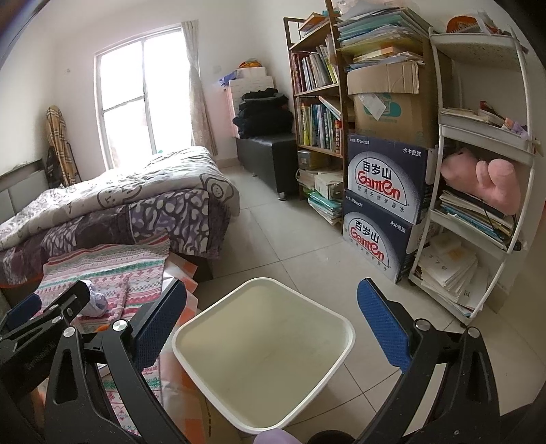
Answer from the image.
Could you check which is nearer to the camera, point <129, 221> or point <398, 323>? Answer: point <398, 323>
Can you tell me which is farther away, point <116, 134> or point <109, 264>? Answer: point <116, 134>
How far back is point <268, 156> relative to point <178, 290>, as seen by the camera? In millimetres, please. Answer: 1215
